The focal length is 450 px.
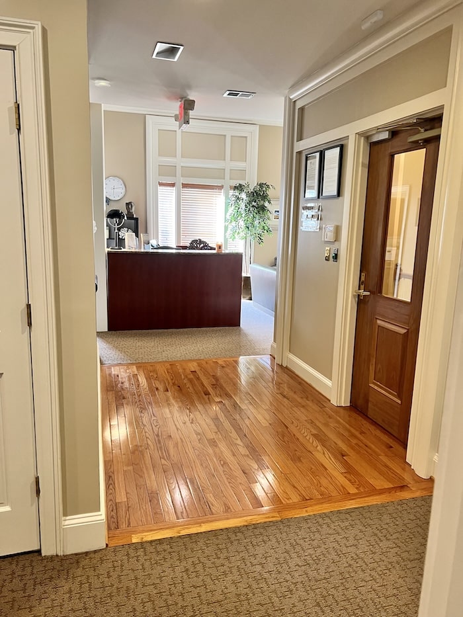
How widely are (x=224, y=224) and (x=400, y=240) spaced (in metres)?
5.65

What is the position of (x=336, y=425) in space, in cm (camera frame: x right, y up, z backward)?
(78, -86, -333)

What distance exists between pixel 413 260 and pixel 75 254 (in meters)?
2.11

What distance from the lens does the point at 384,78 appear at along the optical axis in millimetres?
2977

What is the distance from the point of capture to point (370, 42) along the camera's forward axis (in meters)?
2.97

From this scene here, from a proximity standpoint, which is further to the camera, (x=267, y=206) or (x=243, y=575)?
(x=267, y=206)

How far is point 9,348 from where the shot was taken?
71.4 inches

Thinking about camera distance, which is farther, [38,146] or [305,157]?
[305,157]

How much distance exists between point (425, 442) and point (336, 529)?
82cm

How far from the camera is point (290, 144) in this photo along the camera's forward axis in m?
4.27

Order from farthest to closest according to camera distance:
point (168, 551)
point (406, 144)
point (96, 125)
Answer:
point (96, 125)
point (406, 144)
point (168, 551)

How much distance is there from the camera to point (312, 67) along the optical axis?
360cm

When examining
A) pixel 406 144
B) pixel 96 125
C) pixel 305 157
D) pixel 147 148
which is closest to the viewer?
pixel 406 144

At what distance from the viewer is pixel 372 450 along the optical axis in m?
2.99

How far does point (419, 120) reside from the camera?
273 cm

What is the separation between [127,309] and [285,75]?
327 cm

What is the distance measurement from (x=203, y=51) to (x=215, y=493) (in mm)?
3070

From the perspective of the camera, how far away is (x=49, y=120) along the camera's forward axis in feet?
5.64

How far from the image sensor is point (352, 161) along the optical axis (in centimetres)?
334

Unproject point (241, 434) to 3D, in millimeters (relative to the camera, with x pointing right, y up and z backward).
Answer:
(67, -879, -3156)

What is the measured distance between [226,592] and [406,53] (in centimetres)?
305

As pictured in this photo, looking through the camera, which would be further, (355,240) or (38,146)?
(355,240)

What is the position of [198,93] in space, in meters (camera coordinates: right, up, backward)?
(-0.33, 2.18, -4.61)
